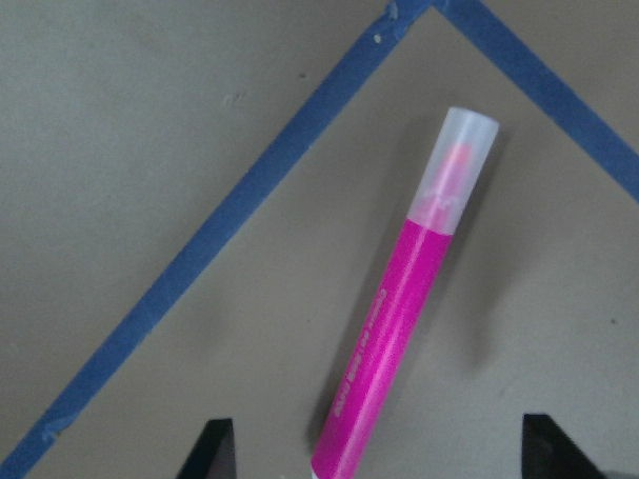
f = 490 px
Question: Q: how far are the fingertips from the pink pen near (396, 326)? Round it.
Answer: 4 centimeters

